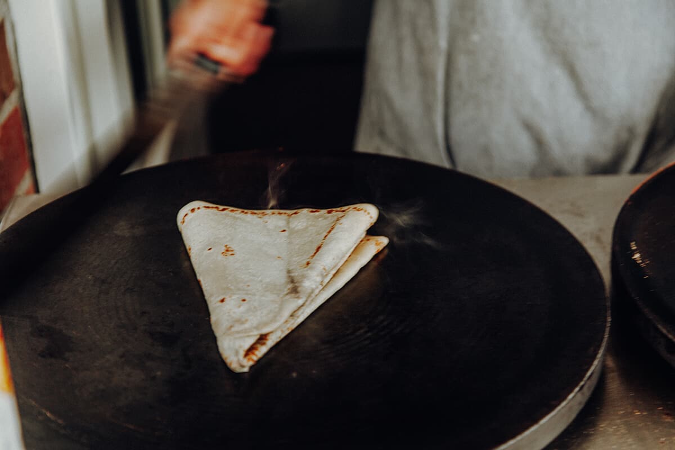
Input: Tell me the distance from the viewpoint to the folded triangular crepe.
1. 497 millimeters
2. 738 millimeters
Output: 2
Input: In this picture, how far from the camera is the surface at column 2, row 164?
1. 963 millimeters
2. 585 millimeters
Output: 1
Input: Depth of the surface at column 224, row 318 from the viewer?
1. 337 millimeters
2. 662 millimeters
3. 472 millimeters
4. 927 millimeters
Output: 2
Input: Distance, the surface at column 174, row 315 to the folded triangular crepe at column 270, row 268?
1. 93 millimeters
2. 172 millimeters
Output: 1
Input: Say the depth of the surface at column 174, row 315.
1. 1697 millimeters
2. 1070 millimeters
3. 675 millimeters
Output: 3
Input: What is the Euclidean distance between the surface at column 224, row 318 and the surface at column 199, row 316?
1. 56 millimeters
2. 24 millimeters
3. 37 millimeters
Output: 2
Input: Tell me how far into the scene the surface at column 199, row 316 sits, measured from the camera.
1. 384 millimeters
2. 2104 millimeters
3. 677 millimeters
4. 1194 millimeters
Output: 3
